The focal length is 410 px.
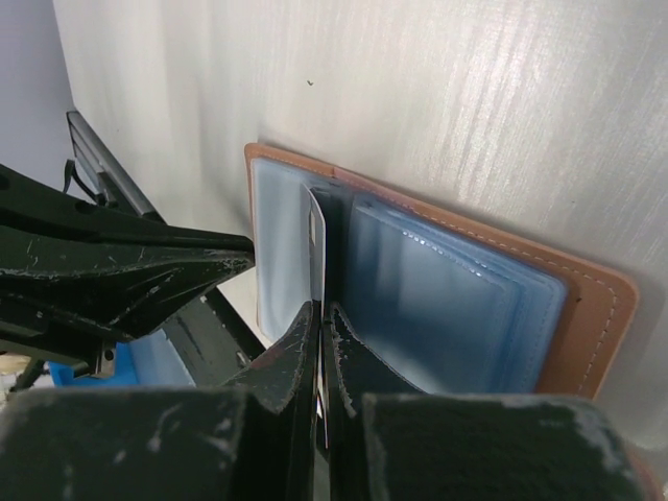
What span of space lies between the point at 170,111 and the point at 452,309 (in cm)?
24.1

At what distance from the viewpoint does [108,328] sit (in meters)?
0.204

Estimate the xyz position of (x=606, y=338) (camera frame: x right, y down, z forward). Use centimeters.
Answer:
(6.0, 1.9, 8.8)

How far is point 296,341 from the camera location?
0.102m

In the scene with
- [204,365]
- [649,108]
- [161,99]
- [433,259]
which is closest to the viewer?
[649,108]

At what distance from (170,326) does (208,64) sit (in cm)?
27.1

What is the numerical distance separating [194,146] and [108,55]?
0.195m

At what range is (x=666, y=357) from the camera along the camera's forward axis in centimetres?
8.2

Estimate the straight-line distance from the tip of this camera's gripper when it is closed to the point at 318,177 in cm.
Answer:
4.9

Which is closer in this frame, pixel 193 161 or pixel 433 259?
pixel 433 259

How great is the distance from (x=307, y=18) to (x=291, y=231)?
0.079 m

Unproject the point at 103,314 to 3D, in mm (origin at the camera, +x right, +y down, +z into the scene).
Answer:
(-114, 30, 201)

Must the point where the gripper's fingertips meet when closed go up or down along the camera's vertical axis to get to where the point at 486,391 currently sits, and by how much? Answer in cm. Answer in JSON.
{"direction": "down", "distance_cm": 1.8}

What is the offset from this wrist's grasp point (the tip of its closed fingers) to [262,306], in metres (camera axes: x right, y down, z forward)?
(-0.033, 0.007, 0.062)

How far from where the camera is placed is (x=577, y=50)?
0.266ft

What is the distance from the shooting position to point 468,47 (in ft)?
0.325

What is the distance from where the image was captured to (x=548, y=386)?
99 mm

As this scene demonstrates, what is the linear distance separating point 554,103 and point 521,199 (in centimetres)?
2.2

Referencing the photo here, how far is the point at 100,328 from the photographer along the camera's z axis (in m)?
0.201

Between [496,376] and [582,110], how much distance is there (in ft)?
0.221

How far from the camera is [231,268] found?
0.700ft

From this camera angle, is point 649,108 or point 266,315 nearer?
point 649,108

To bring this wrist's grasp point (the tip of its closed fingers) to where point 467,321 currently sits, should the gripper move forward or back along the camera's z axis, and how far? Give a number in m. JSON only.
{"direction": "back", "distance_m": 0.038}

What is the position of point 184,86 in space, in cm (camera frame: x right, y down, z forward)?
(-9.0, -10.1, 24.3)

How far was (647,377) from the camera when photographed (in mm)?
86

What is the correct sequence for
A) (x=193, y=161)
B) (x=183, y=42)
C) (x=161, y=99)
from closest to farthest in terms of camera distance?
(x=183, y=42) < (x=193, y=161) < (x=161, y=99)
